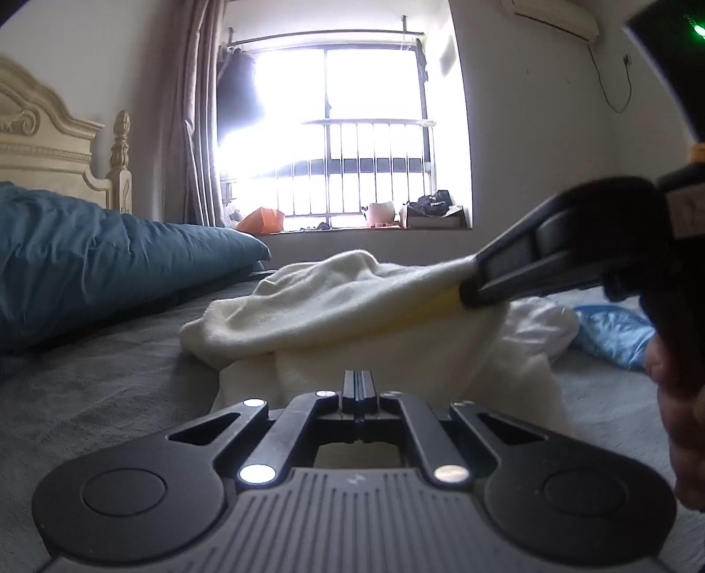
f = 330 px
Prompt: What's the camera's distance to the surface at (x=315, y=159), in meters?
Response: 2.32

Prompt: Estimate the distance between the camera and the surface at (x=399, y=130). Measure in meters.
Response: 2.30

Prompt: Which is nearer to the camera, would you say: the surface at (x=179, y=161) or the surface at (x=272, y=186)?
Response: surface at (x=179, y=161)

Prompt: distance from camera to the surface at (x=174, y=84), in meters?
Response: 1.38

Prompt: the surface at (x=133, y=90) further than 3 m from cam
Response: no

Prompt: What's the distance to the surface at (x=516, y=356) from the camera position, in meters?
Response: 0.18

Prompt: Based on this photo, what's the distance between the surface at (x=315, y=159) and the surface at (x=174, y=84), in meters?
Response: 1.22

